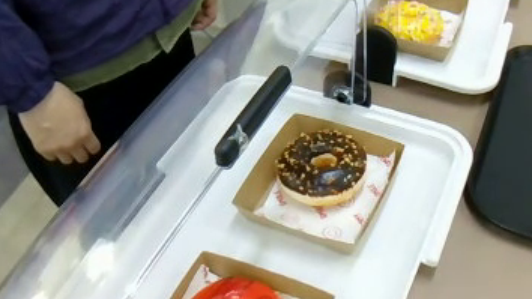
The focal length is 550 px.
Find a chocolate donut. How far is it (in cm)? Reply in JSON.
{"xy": [322, 166], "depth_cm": 55.2}
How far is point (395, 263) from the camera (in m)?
0.501
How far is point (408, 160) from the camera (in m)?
0.580
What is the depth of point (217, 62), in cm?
46.9
